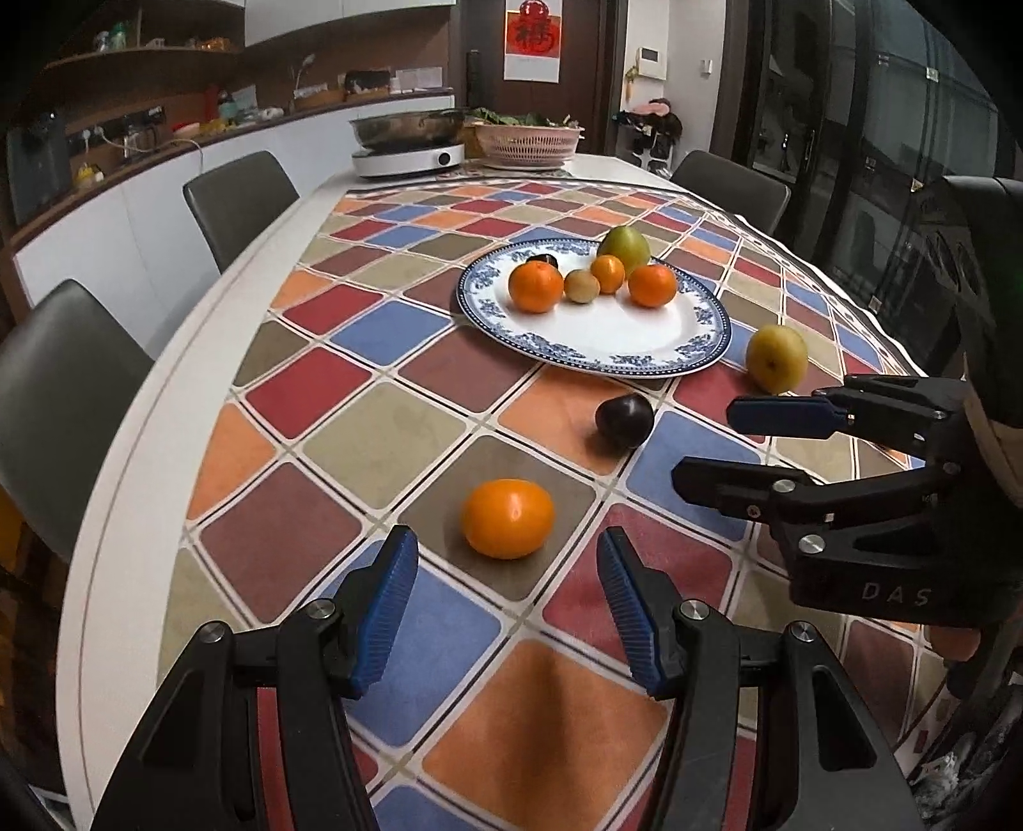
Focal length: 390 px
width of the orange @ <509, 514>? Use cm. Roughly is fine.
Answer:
4
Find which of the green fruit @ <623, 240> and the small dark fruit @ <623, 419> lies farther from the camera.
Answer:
green fruit
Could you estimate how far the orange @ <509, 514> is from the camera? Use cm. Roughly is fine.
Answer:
14
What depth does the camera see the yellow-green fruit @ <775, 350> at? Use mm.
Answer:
209
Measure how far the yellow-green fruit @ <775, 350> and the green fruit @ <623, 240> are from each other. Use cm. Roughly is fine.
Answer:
16
